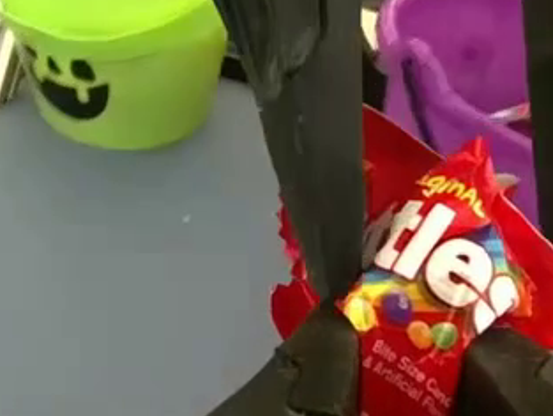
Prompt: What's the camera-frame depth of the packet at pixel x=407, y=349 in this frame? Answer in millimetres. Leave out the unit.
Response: 81

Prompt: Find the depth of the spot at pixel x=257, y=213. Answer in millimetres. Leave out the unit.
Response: 338

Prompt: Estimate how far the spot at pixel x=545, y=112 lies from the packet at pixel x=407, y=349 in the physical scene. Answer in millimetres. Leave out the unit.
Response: 67

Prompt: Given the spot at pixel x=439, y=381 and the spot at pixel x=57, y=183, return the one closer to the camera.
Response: spot at pixel x=439, y=381

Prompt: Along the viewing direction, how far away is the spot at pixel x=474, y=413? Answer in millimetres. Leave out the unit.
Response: 73

